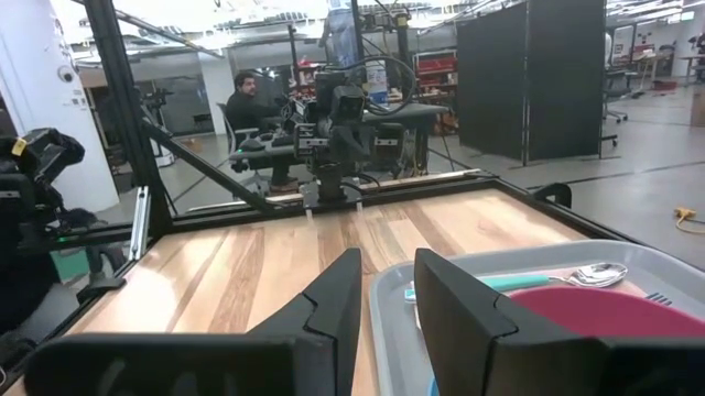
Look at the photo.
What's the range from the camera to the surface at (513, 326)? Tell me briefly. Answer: Estimated at 0.06 m.
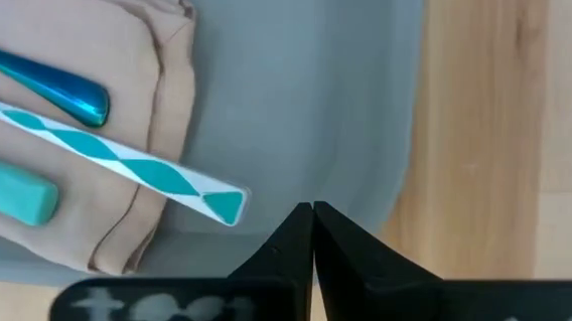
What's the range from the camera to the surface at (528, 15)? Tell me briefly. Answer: Estimated at 0.12 m.
